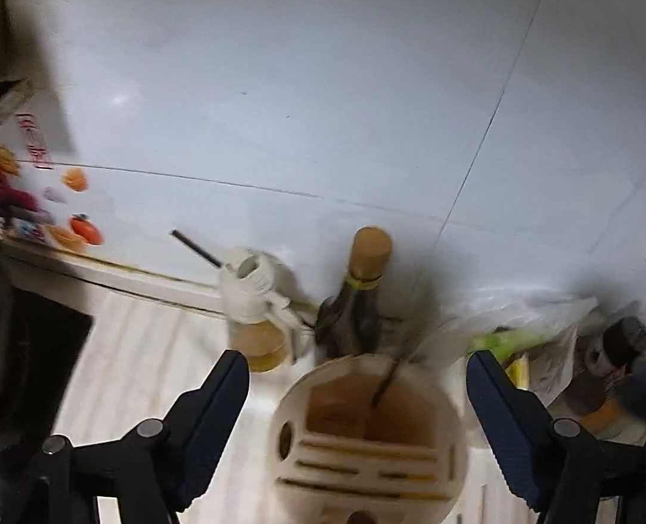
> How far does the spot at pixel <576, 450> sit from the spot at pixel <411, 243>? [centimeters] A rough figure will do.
Around 29 centimeters
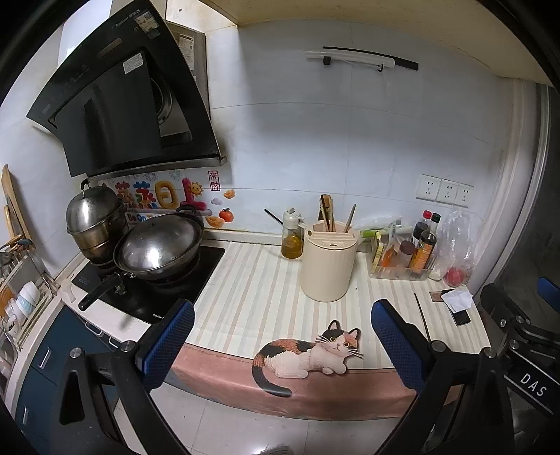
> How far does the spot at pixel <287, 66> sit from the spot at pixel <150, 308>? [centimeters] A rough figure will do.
Around 83 centimeters
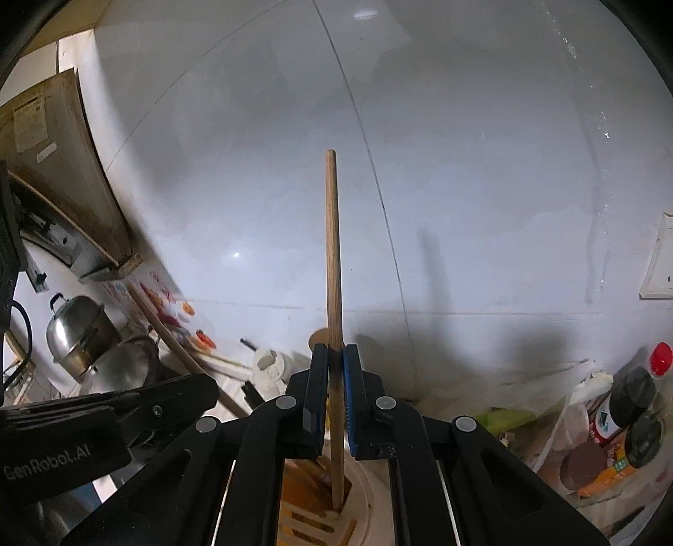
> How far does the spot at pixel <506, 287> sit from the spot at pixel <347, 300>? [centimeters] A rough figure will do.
Around 16 centimeters
